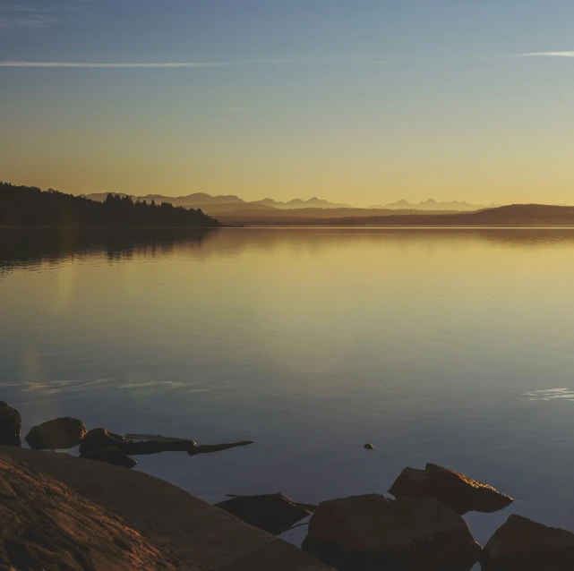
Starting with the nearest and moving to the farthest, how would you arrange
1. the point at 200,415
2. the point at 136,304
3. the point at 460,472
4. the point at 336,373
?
the point at 460,472, the point at 200,415, the point at 336,373, the point at 136,304

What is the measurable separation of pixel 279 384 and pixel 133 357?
7.54 m

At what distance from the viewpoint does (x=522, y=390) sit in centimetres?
2478

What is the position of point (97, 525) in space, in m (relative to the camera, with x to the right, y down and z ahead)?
(-2.94, 3.73, 10.86)

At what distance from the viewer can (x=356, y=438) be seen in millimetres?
19062

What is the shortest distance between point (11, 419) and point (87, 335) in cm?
1743

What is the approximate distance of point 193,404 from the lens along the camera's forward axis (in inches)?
881

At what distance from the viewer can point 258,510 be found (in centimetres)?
1407

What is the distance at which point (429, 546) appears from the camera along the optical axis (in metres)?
12.2

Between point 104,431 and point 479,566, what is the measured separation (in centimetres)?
970

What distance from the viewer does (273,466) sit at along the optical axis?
17156 mm

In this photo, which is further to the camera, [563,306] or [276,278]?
[276,278]

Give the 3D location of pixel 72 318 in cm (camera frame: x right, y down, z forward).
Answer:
(-1262, 193, 4131)

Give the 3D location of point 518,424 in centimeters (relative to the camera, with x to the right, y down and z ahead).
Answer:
(680, 410, 2062)

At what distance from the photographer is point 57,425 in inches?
725

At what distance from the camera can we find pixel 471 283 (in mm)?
64750

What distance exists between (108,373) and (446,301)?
30231mm

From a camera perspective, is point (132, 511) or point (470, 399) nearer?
point (132, 511)

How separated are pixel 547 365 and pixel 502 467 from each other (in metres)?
13.2

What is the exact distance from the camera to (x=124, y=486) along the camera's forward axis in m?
14.6

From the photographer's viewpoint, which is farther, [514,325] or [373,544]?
[514,325]

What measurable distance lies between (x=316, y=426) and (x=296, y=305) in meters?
28.0

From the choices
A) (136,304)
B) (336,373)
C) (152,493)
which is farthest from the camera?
(136,304)
